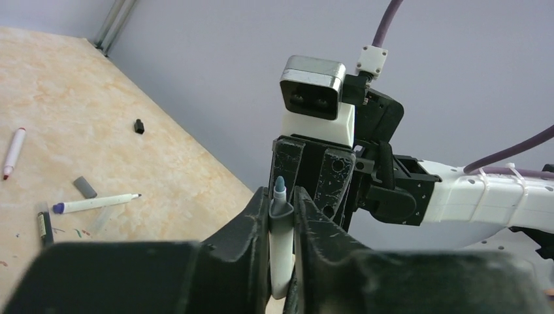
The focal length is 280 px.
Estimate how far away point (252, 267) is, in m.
0.061
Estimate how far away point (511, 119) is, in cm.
57.8
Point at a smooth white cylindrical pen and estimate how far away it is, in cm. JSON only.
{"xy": [66, 207], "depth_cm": 32.2}
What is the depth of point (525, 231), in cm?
36.1
